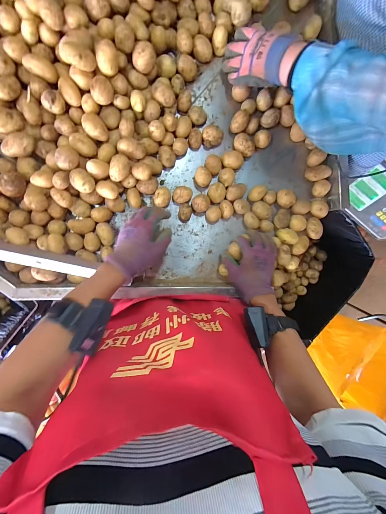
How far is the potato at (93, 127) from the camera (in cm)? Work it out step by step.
Edge pixels: (83, 114), (107, 141)
Physical span ≈ 6.8 cm
Span in the image = √((107 − 83)² + (141 − 114)²) = 36 px
Focal length ≈ 230 px
Depth = focal length × physical span / span in the image = 230 × 6.8 / 36 = 43.4 cm
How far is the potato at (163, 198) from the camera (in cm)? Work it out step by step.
Edge pixels: (162, 186), (162, 207)
Physical span ≈ 4.8 cm
Span in the image = 207 − 186 = 21 px
Depth = focal length × physical span / span in the image = 230 × 4.8 / 21 = 52.6 cm
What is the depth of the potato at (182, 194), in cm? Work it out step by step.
Edge pixels: (172, 195), (192, 195)
Physical span ≈ 4.6 cm
Span in the image = 192 − 172 = 20 px
Depth = focal length × physical span / span in the image = 230 × 4.6 / 20 = 52.9 cm
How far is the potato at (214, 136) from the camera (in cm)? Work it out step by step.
Edge pixels: (212, 124), (212, 148)
Physical span ≈ 5.4 cm
Span in the image = 148 − 124 = 24 px
Depth = focal length × physical span / span in the image = 230 × 5.4 / 24 = 51.8 cm
